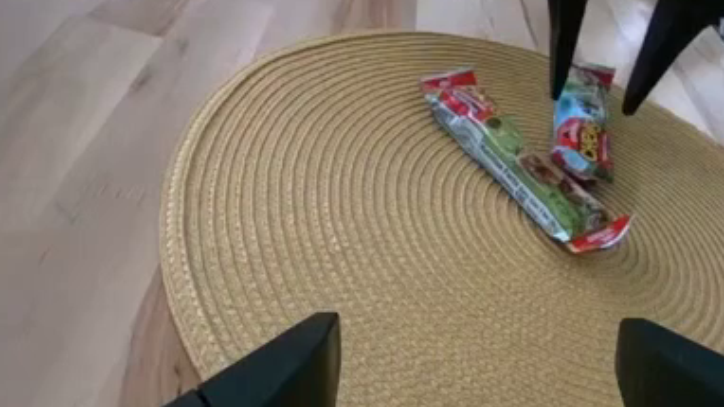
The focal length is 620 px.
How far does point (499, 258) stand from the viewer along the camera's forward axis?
26.2 centimetres

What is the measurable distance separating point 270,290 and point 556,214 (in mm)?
133

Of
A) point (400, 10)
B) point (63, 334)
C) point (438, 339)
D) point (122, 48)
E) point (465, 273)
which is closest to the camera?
point (63, 334)

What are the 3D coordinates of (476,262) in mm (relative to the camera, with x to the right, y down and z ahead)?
(49, 25, 257)

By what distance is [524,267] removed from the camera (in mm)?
261

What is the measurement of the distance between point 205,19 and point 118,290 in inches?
7.85

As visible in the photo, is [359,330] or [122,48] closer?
[359,330]

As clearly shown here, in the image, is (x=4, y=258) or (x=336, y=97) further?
(x=336, y=97)

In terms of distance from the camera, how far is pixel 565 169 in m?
0.308

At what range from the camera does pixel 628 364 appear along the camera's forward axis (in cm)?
9.6

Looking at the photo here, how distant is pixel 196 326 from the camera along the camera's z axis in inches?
8.07

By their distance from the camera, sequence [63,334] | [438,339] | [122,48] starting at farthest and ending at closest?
1. [122,48]
2. [438,339]
3. [63,334]

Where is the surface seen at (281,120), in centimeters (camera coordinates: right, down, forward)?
(-3.7, -3.9, 30.0)

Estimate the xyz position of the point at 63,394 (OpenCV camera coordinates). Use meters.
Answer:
(-0.084, 0.055, 0.181)

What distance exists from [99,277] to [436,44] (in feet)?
0.858

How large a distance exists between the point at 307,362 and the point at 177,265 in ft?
0.489

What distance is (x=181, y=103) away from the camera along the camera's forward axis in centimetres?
29.7

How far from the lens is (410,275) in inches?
9.54

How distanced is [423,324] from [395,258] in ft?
0.110

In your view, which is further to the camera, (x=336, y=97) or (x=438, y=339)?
(x=336, y=97)

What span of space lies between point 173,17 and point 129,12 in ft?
0.071

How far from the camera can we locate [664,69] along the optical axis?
1.068 ft

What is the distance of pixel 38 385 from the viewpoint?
0.598 ft
